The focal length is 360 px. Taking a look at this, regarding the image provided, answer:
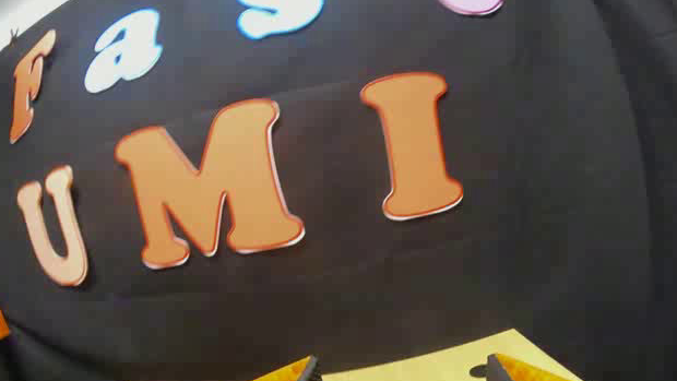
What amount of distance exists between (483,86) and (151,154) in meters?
0.69

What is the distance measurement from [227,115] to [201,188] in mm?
163

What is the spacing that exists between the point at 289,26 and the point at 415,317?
725 mm

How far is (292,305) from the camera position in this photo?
670 millimetres

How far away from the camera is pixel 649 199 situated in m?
0.53

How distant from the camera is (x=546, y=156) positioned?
650mm

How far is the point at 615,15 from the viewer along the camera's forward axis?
0.52 metres

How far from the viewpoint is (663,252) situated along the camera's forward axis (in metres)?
0.49

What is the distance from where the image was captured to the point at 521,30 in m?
0.64

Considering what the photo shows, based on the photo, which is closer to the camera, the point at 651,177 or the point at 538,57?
the point at 651,177

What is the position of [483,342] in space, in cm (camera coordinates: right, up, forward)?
(31.1, -38.4, 66.2)

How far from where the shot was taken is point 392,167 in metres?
0.65

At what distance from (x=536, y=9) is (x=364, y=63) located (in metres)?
0.46

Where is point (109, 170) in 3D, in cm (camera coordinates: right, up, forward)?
(-49.5, 5.3, 63.4)

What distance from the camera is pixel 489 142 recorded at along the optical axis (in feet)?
2.13

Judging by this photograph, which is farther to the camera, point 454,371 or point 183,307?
point 183,307

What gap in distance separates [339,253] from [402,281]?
0.14m

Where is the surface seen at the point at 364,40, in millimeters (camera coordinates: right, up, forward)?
(40, 335, 634)

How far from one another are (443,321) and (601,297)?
1.259 feet

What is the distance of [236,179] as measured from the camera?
642mm
